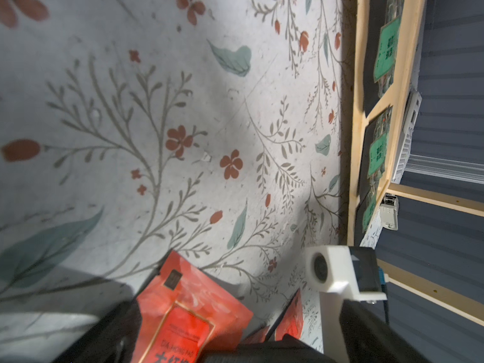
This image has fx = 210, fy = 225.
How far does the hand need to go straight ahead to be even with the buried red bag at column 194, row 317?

Around 1.8 centimeters.

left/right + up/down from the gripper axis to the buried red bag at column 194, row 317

2.5 centimeters left / 3.0 centimeters down.

